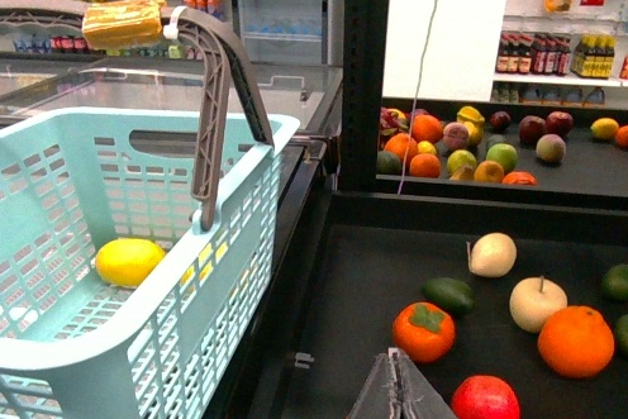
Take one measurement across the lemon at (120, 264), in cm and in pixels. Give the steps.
Actual size ≈ 6.5 cm
Opposite edges: (105, 280), (147, 238)
Size in the image = √((147 − 105)² + (280 − 238)²) = 59 px
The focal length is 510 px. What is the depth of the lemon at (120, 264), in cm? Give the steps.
Depth = focal length × actual size / size in the image = 510 × 6.5 / 59 = 56.2 cm
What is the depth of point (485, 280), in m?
0.896
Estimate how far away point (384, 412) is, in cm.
8.0
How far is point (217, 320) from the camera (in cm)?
39.4
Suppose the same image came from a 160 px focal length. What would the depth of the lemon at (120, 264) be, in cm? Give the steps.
Depth = focal length × actual size / size in the image = 160 × 6.5 / 59 = 17.6 cm
